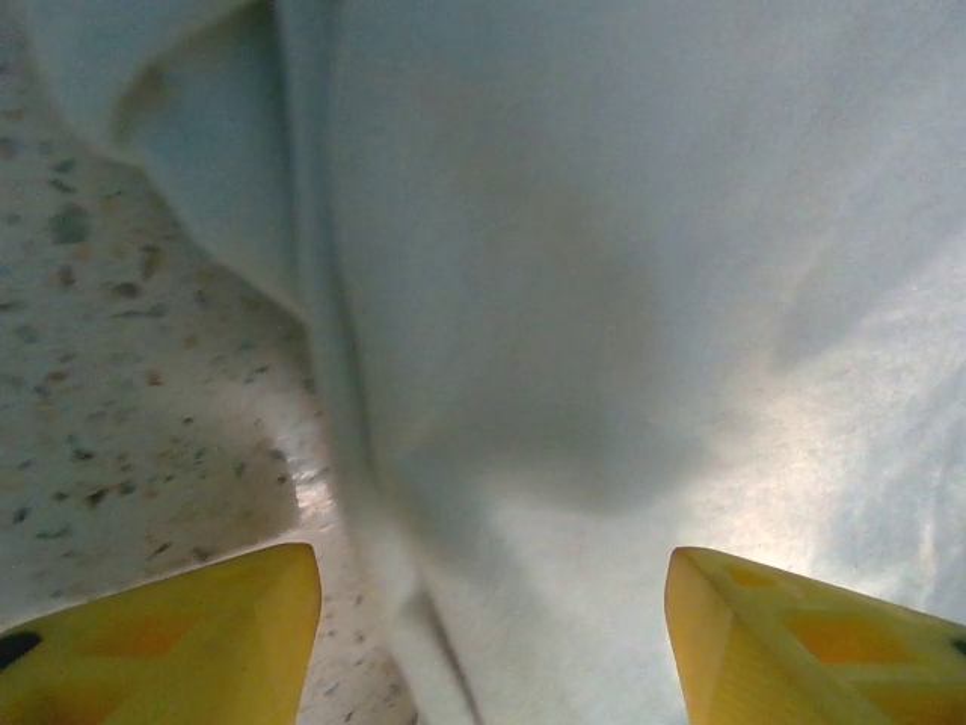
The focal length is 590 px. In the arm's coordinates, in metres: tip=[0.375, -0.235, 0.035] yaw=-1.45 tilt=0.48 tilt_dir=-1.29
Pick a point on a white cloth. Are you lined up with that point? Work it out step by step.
White cloth: pixel (494, 166)
Spot straight below the gripper: (443, 509)
Gap right in the image ≈ 0.011 m
Gap up in the image ≈ 0.060 m
Image right, in the arm's axes = (cos(yaw), sin(yaw)) = (cos(-1.45), sin(-1.45)) = (0.121, -0.993)
Image up, in the arm's axes = (-sin(yaw), cos(yaw)) = (0.993, 0.121)
Move = gap right * image right + gap up * image up = 0.011 * (0.121, -0.993) + 0.060 * (0.993, 0.121) = (0.061, -0.004) m
Goal = tip + move = (0.375, -0.235) + (0.061, -0.004) = (0.436, -0.239) m
Length of the move = sqrt(0.061^2 + (-0.004)^2) = 0.061 m
Lined up (within 0.02 m)? 0.061 >= 0.02, so no
